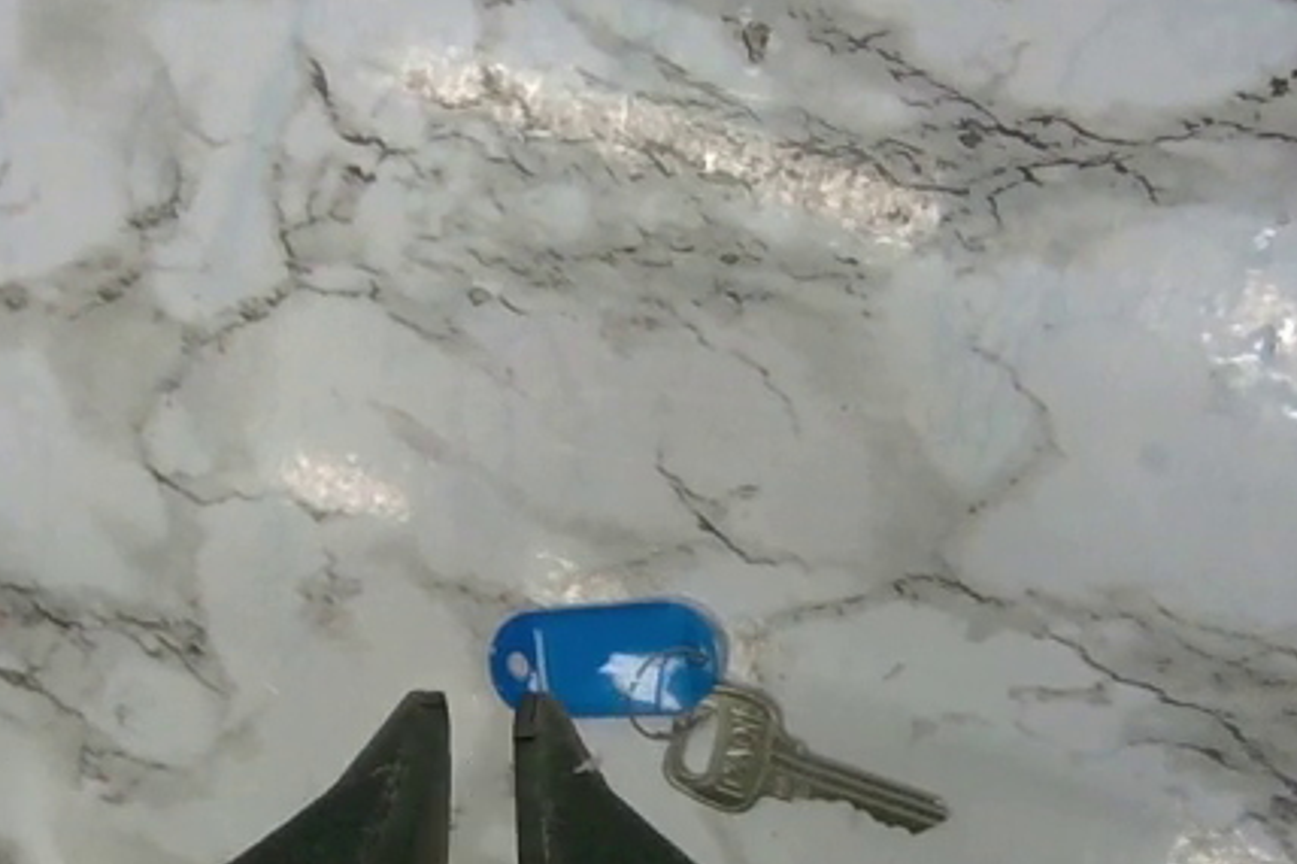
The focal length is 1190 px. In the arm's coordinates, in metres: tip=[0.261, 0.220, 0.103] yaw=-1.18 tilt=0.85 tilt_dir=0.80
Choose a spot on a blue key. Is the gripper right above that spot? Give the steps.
Blue key: at (637, 659)
Going straight down, the gripper lands at: (681, 620)
Error right in the picture ≈ -0.007 m
Error up in the picture ≈ -0.007 m
Picture right, in the arm's axes = (cos(yaw), sin(yaw)) = (cos(-1.18), sin(-1.18)) = (0.381, -0.925)
Picture up, in the arm's axes = (-sin(yaw), cos(yaw)) = (0.925, 0.381)
Move = error right · picture right + error up · picture up = -0.007 · (0.381, -0.925) + (-0.007) · (0.925, 0.381) = (-0.009, 0.004) m
New position = tip + move = (0.261, 0.220) + (-0.009, 0.004) = (0.252, 0.224) m
Distance to move = √((-0.009)² + 0.004²) = 0.010 m
Lined up (within 0.02 m)? 0.010 < 0.02, so yes
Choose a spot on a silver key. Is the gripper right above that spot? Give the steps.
Silver key: at (753, 765)
Going straight down, the gripper lands at: (681, 620)
Error right in the picture ≈ 0.012 m
Error up in the picture ≈ -0.029 m
Picture right, in the arm's axes = (cos(yaw), sin(yaw)) = (cos(-1.18), sin(-1.18)) = (0.381, -0.925)
Picture up, in the arm's axes = (-sin(yaw), cos(yaw)) = (0.925, 0.381)
Move = error right · picture right + error up · picture up = 0.012 · (0.381, -0.925) + (-0.029) · (0.925, 0.381) = (-0.022, -0.022) m
New position = tip + move = (0.261, 0.220) + (-0.022, -0.022) = (0.239, 0.198) m
Distance to move = √((-0.022)² + (-0.022)²) = 0.031 m
Lined up (within 0.02 m)? 0.031 ≥ 0.02, so no
